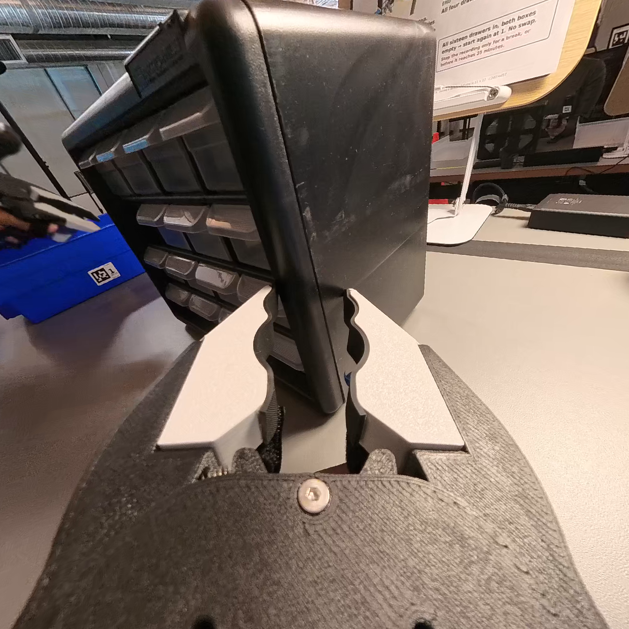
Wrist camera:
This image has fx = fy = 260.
What's the camera's distance to the grey table at 510,340?
A: 0.101m
B: 0.223m
C: 0.150m
Answer: B: 0.223m
Is the gap between the camera and the white stand at 456,224 smaller than 0.89m?
A: No
B: Yes
Answer: B: Yes
Checking: how far is the blue bin at 51,272 from the instruction sheet at 493,41?
A: 0.715m
B: 1.838m
C: 0.446m
D: 1.146m
Answer: A: 0.715m
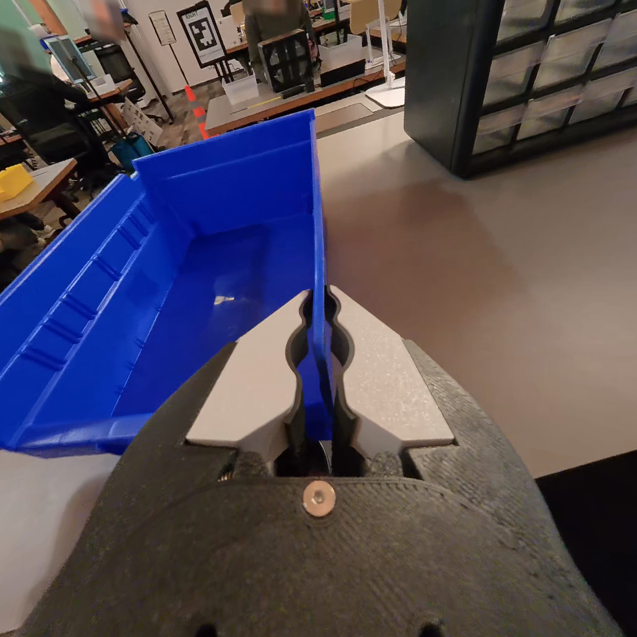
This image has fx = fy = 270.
What's the camera's distance to the black cabinet at 444,82?
A: 0.134m
B: 0.607m
C: 0.063m
D: 0.285m
Answer: D: 0.285m
Is the gap between the camera and the yellow block at 14,180 smaller than 1.2m?
A: Yes
B: No
Answer: B: No
Checking: how far is pixel 474,47 from the black-and-white marker at 203,31?
A: 1.938m
B: 2.813m
C: 0.920m
D: 1.335m
Answer: B: 2.813m
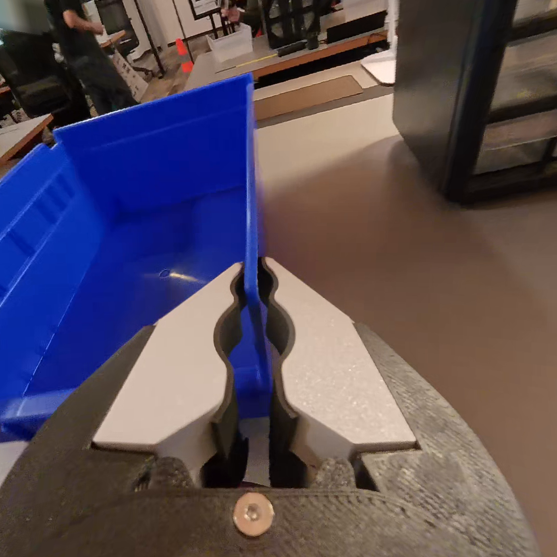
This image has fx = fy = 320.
What's the camera's distance to the empty blue bin at 75,286?
A: 0.090m
B: 0.500m
C: 0.282m
D: 0.160m
Answer: C: 0.282m
Is the gap between the camera and pixel 142,364 smaller than 0.06m?
A: Yes
B: No
Answer: B: No
Checking: how far is pixel 485,312 from the empty blue bin at 75,286?
A: 0.089m
B: 0.209m
C: 0.320m
D: 0.136m
Answer: C: 0.320m
